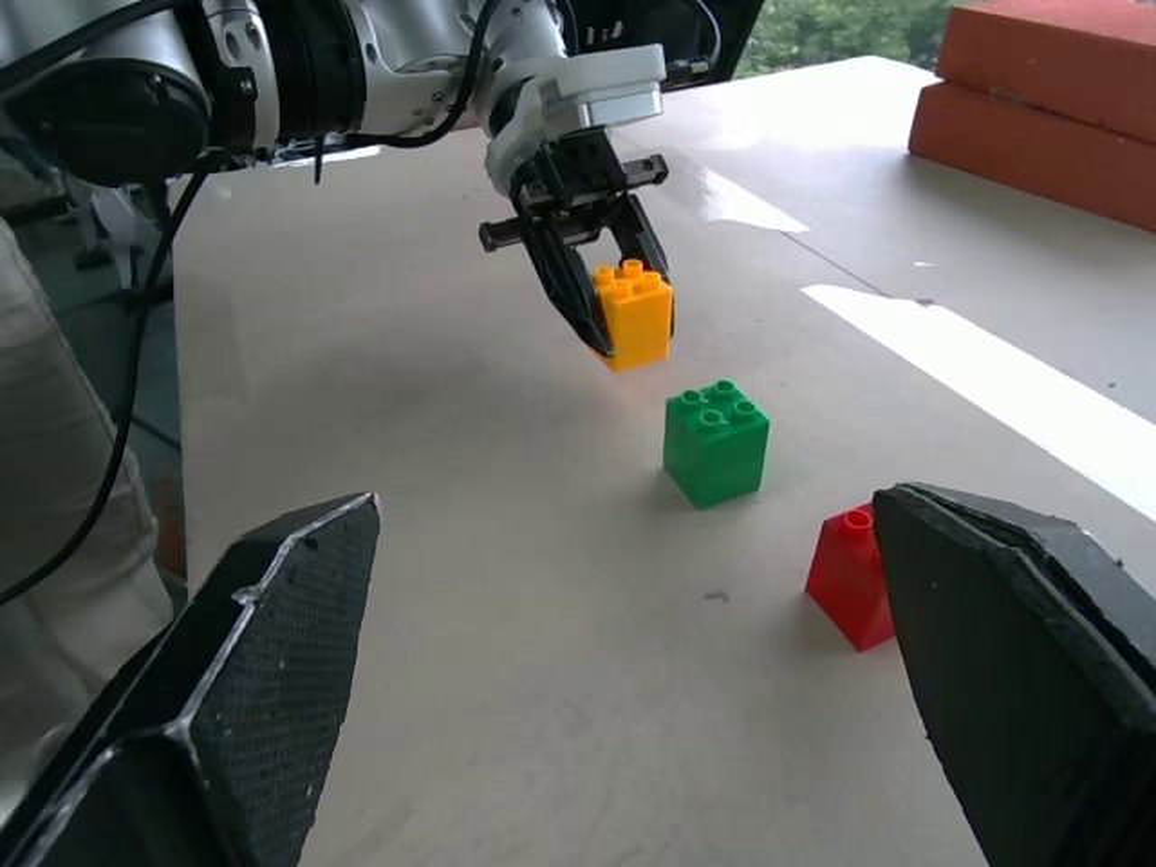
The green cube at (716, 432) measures 45 millimeters across.
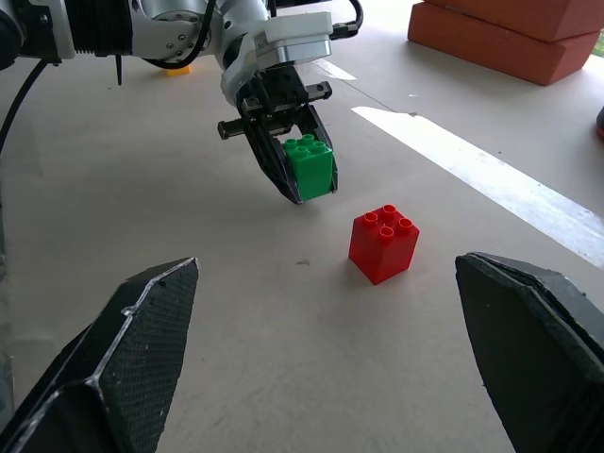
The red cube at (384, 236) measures 44 millimeters across.
